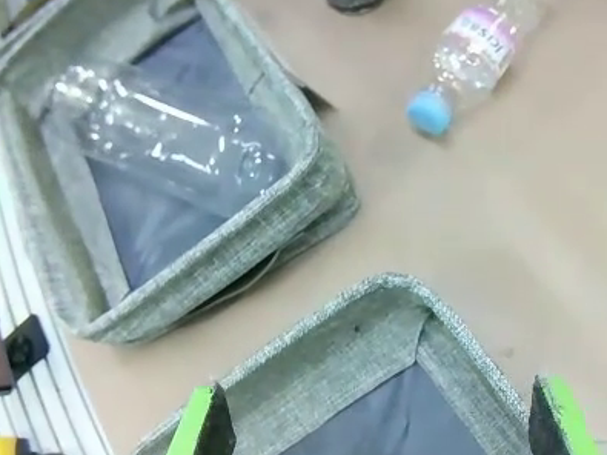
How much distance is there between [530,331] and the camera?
348 mm

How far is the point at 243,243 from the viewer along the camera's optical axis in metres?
0.351

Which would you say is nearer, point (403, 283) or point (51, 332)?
point (403, 283)

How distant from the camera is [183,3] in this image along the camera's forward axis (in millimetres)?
501

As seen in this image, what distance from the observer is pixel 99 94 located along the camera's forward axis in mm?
456

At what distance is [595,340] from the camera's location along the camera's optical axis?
33.4cm

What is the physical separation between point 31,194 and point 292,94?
0.230 m

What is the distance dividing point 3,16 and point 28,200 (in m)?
0.339

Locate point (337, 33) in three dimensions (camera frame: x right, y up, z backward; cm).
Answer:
(2.7, 17.1, -47.2)

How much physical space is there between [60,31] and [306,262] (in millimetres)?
313

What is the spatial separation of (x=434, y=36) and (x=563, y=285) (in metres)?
0.233

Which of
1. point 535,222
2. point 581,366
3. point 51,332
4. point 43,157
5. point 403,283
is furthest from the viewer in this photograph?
point 51,332

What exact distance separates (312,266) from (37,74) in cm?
32.5

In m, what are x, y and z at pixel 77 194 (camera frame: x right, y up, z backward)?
(-0.204, 0.031, -0.476)

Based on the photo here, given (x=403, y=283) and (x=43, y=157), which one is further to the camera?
(x=43, y=157)

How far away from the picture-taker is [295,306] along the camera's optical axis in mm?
398

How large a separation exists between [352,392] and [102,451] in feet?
1.151

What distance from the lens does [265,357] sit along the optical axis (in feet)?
0.988

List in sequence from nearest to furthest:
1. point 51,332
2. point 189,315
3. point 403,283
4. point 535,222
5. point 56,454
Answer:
1. point 403,283
2. point 535,222
3. point 189,315
4. point 56,454
5. point 51,332

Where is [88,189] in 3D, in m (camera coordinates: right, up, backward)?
(-0.194, 0.035, -0.478)

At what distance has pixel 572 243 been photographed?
14.15 inches

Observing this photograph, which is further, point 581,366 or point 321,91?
point 321,91

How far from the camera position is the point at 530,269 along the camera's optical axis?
1.188ft
